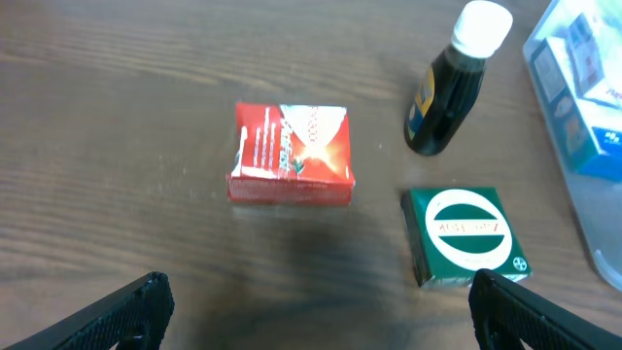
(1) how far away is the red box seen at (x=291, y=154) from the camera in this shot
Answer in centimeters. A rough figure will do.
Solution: 21 centimetres
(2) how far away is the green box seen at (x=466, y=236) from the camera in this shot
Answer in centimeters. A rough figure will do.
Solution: 20 centimetres
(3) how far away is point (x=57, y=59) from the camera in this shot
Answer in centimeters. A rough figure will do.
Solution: 30 centimetres
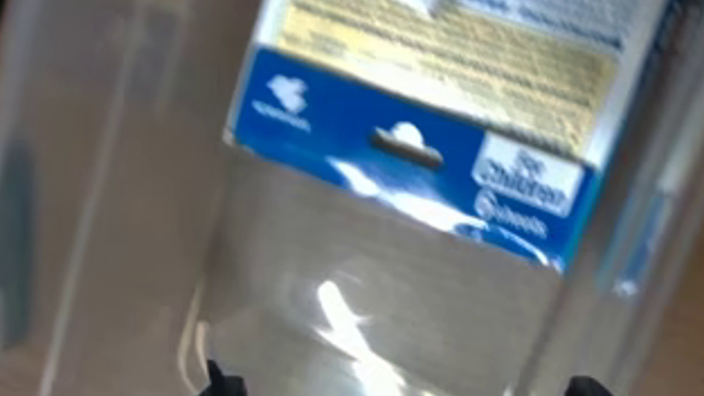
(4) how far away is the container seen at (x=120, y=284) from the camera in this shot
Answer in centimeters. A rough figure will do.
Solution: 27 centimetres
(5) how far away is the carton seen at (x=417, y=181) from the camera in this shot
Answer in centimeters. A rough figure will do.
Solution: 19 centimetres
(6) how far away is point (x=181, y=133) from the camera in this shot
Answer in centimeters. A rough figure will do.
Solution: 25 centimetres
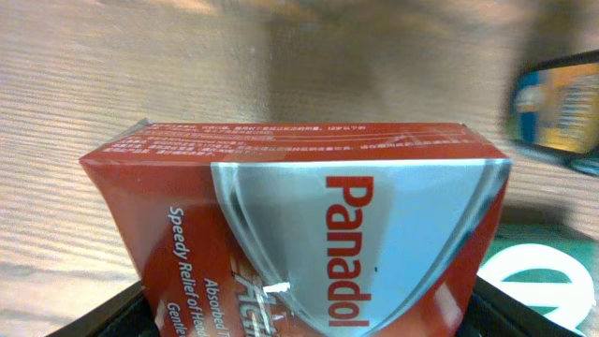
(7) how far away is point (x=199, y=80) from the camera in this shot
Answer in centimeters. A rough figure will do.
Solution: 19 centimetres
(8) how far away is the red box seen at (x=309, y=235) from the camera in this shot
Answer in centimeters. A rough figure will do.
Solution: 6 centimetres
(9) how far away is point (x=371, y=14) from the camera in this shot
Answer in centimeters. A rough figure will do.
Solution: 17 centimetres
